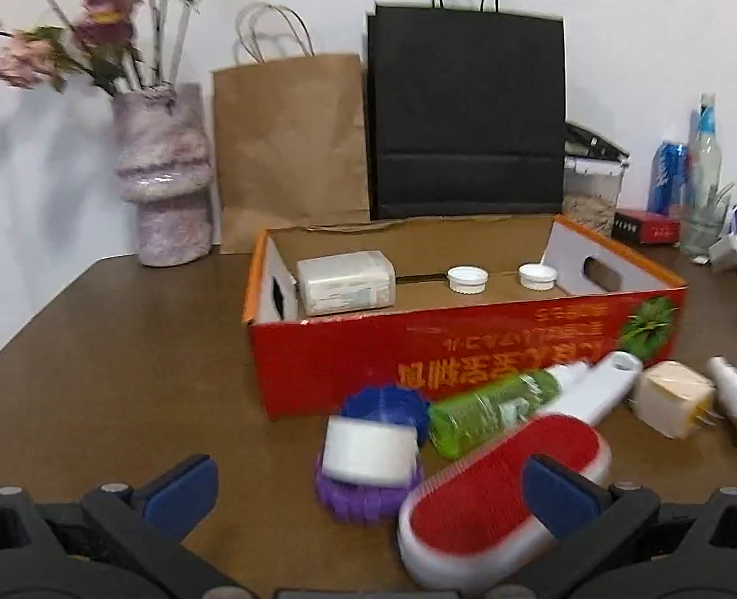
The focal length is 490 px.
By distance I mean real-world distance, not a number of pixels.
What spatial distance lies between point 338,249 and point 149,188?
26.9cm

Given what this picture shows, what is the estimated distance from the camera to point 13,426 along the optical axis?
293 mm

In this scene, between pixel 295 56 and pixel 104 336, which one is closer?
pixel 104 336

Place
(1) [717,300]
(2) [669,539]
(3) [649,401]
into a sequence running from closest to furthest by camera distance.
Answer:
(2) [669,539]
(3) [649,401]
(1) [717,300]

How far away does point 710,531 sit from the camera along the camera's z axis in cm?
6.4

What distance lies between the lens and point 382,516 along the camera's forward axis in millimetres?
223

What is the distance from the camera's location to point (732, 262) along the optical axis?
0.57 meters

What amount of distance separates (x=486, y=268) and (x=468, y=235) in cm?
4.5

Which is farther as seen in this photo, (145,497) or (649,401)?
(649,401)

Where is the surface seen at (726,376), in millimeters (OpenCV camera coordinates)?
(273, 53, 290)

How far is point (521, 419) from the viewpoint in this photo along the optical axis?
0.27 m

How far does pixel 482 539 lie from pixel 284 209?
537 mm

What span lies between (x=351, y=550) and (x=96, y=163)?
2.309 ft

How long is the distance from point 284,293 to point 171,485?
0.33 meters

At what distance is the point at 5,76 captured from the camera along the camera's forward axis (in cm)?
39.6

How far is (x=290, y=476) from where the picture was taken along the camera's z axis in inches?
10.24

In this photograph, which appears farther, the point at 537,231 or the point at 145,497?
the point at 537,231

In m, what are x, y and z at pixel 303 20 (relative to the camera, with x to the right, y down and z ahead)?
(-0.094, -0.404, 0.611)

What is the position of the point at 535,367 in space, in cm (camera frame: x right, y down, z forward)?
(11.8, 4.6, 32.4)

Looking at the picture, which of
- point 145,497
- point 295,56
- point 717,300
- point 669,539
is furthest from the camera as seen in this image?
point 295,56

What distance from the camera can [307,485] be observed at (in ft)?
0.83

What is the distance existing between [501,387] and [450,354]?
0.04 meters

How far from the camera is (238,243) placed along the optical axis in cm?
65.6
